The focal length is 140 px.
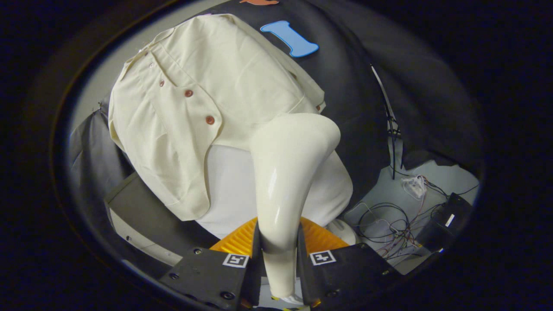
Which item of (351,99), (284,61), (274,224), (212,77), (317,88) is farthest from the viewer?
(351,99)

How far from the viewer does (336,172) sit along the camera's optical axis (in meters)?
0.233

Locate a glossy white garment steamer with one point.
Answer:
[289, 164]

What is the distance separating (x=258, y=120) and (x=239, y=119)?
3.0 centimetres

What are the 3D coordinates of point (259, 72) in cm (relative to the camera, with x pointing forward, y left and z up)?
(18.7, 3.3, 16.7)

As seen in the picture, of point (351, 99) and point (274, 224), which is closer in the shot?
point (274, 224)

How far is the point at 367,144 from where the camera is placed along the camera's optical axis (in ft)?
2.117

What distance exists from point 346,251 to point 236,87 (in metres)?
0.261

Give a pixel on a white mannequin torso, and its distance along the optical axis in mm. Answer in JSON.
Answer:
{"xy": [229, 185], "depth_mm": 226}

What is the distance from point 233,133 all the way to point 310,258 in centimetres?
20.9

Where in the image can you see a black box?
(449,216)

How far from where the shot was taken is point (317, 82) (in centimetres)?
48.6

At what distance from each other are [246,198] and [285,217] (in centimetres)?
14.7

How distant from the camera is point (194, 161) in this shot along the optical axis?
203 mm

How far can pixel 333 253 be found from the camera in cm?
6.2

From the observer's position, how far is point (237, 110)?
0.669ft

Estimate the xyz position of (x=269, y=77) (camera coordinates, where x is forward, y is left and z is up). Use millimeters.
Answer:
(193, 16, 155)

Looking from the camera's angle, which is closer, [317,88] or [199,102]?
[199,102]

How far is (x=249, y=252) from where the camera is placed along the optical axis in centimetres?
7.7

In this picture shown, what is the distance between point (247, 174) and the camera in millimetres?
224

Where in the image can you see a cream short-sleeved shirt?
(194, 86)
